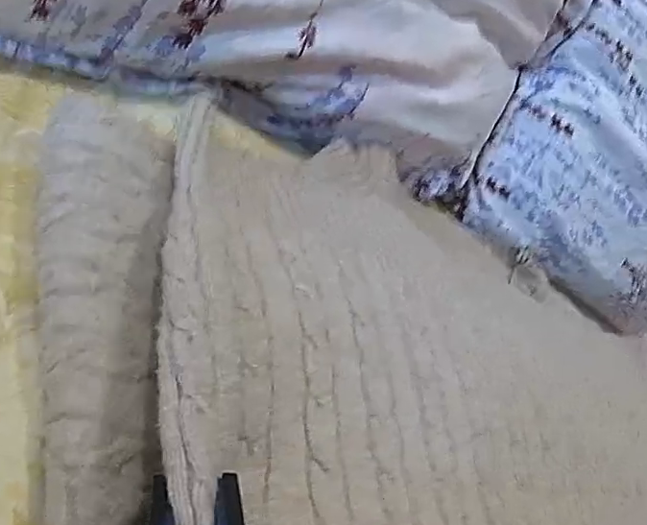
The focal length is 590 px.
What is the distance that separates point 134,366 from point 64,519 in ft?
0.16

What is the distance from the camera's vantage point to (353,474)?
0.16 meters

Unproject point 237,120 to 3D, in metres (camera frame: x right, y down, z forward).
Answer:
(-0.042, -0.073, 0.295)

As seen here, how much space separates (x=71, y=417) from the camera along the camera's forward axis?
12.8 cm

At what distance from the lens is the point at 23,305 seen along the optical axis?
15.5 cm

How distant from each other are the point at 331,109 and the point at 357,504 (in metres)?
0.21

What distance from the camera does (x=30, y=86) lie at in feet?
0.74

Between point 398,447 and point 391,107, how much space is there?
19.3 cm

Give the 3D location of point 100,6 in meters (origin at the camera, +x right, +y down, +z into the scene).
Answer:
(-0.088, -0.113, 0.222)

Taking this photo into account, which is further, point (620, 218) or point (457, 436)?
point (620, 218)

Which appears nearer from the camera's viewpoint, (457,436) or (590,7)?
(457,436)

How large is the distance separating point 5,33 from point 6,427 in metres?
0.18

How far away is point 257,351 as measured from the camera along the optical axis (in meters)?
0.17

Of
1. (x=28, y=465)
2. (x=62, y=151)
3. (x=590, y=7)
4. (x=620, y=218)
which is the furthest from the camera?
(x=620, y=218)

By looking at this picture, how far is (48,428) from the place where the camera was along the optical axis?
125 mm

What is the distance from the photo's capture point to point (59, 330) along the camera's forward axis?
0.14 metres

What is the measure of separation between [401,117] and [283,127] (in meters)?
0.07

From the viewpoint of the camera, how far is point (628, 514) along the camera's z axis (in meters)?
0.28

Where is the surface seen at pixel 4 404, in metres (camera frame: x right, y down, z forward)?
(-0.080, 0.035, 0.130)

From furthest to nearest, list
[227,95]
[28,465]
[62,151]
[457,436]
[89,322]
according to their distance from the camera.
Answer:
[227,95], [457,436], [62,151], [89,322], [28,465]

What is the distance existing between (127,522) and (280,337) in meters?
0.08

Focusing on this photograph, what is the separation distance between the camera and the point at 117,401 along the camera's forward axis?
13.7cm

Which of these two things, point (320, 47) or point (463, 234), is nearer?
point (320, 47)
